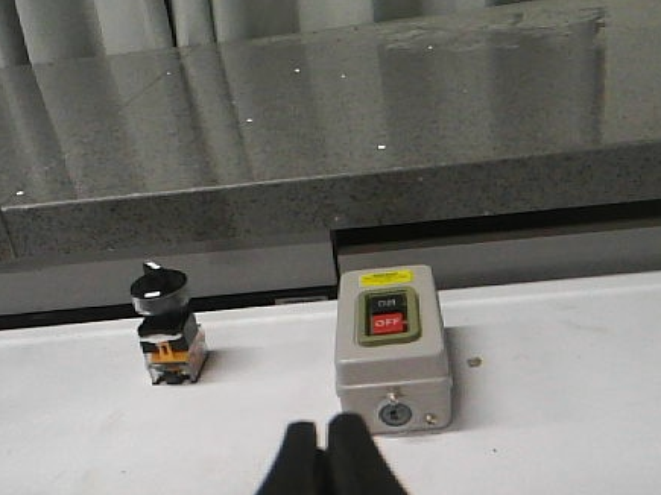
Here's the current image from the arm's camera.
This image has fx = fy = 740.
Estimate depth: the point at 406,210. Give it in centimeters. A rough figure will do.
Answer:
The point at 406,210 lies at roughly 49 centimeters from the camera.
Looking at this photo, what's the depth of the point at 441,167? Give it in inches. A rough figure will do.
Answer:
The point at 441,167 is at a depth of 19 inches.
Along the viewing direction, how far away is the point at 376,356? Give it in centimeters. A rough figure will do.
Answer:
The point at 376,356 has a depth from the camera of 37 centimeters.
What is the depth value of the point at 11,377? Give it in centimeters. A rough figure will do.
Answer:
Measured from the camera, the point at 11,377 is 50 centimeters away.
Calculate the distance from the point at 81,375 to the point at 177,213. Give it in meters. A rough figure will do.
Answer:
The estimated distance from the point at 177,213 to the point at 81,375 is 0.12 meters.
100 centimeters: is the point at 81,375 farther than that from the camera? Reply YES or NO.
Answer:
NO
